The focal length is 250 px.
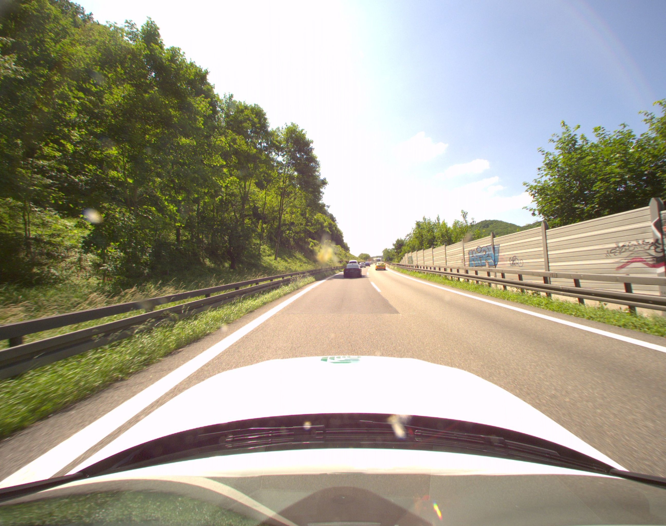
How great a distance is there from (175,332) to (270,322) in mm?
2182

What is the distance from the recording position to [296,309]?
8.15 meters

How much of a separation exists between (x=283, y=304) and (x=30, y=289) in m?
9.79

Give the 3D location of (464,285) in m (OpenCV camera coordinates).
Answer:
(7.36, 1.35, 14.46)

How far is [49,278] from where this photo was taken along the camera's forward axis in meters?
9.66

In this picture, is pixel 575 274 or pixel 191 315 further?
pixel 575 274

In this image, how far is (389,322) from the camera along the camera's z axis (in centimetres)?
638

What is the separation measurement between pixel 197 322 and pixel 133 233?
11299 millimetres

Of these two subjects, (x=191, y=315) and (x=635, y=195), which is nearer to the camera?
(x=191, y=315)

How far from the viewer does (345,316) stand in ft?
23.0

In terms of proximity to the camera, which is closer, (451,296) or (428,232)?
(451,296)

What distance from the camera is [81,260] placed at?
14645 millimetres

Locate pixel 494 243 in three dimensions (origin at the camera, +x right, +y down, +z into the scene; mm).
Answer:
(9402, -1093, 14976)

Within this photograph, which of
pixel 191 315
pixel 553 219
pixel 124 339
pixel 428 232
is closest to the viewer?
pixel 124 339

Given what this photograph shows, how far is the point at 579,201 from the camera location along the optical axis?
36.2 ft

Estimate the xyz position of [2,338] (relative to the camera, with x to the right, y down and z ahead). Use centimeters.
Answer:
(-373, 84, 277)

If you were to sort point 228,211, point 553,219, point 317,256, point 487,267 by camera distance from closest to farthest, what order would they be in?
point 553,219
point 487,267
point 228,211
point 317,256

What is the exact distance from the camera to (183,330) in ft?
15.7

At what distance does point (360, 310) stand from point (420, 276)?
17.7m

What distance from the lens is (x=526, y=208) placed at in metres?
12.9

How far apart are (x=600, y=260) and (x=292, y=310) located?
1070 centimetres

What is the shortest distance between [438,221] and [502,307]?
96.6ft

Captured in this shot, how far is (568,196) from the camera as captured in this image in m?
10.9
